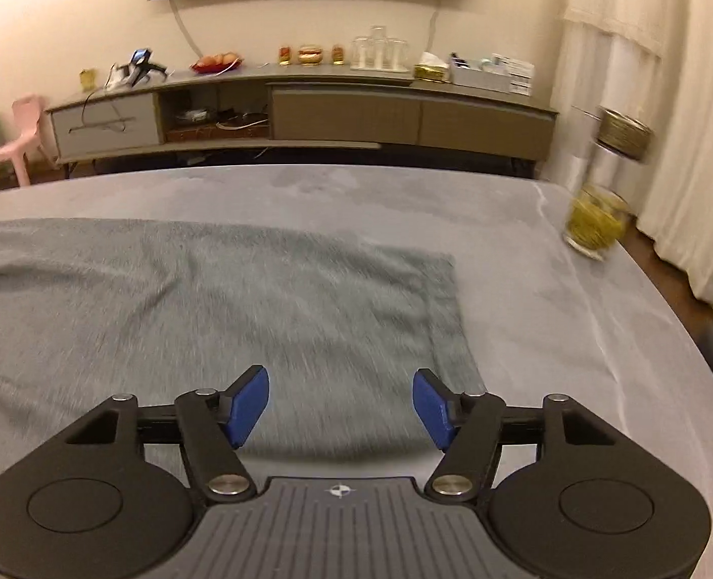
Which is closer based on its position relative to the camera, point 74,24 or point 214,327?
point 214,327

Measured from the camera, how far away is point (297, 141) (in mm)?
1443

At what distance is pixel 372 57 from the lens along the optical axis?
1410 mm

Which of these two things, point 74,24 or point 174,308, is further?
point 74,24

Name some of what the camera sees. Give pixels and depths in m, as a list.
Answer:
- jar (591,225): 0.406 m
- long cabinet (345,113): 1.375 m

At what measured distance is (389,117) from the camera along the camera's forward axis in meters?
1.393

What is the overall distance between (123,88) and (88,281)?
1478mm

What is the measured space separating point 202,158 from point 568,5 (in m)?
1.855

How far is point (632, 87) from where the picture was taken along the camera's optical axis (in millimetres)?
1151

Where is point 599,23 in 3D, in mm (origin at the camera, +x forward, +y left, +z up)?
(1014, -1025, 1102)

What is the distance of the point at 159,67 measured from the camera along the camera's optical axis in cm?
129.0

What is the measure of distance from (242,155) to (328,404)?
1596mm

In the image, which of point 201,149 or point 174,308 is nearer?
point 174,308

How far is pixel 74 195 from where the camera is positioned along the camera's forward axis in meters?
0.481

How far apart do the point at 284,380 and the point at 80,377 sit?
0.587ft

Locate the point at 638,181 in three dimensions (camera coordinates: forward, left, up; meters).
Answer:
(1.371, -1.366, 0.519)

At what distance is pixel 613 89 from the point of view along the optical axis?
1170 mm

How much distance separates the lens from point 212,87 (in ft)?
4.800
